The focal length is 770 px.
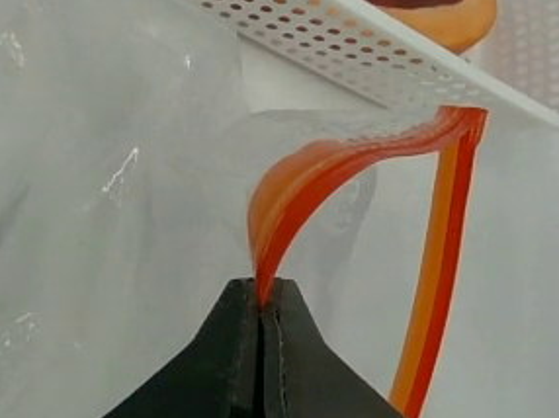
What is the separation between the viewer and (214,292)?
1.185 ft

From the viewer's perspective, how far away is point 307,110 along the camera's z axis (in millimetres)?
431

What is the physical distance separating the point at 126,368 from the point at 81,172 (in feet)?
0.285

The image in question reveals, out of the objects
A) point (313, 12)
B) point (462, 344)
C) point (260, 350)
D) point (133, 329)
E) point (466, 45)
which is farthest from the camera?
point (466, 45)

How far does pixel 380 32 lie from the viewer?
14.08 inches

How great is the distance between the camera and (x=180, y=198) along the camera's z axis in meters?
0.363

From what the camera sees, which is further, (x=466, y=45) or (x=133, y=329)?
(x=466, y=45)

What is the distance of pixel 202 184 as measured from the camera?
37.2 cm

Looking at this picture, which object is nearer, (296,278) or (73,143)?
(73,143)

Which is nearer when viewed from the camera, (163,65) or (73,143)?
(73,143)

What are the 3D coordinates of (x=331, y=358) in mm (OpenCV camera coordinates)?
(7, 20, 103)

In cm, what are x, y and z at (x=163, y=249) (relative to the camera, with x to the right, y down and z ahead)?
(-5.4, 1.8, 34.9)

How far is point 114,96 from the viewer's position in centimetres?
35.4

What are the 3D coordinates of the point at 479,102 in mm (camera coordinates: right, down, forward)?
(110, -59, 425)

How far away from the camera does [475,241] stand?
49.7 cm

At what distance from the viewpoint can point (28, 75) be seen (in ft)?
1.077

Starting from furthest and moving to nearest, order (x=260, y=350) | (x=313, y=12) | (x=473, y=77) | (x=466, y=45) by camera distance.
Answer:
(x=466, y=45)
(x=473, y=77)
(x=313, y=12)
(x=260, y=350)

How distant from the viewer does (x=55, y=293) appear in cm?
31.2

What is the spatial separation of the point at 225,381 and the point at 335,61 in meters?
0.336

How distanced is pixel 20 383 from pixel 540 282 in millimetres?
369

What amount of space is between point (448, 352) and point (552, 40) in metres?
0.231

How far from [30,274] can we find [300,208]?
0.669 ft

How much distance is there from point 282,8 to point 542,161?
0.292 m
